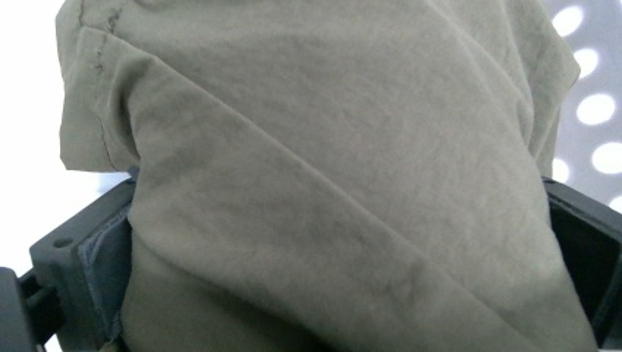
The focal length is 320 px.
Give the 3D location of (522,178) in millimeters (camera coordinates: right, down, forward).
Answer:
(47, 0, 70)

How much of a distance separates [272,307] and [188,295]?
0.018 metres

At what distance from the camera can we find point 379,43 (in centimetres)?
6.9

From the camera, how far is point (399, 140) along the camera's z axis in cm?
6.5

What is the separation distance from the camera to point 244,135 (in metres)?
0.065

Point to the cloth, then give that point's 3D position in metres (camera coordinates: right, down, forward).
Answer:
(330, 184), at (0.004, 0.001, 0.061)

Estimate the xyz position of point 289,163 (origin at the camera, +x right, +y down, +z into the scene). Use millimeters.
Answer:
(-4, -2, 62)

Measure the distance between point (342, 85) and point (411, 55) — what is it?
0.018m

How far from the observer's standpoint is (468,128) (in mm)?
68

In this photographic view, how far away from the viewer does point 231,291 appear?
0.204ft

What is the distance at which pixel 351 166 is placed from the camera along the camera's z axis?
2.49 inches

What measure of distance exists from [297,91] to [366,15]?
0.024 metres

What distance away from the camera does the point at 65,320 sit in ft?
0.218

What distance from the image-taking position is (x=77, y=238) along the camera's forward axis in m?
0.064

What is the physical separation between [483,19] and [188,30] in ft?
0.245
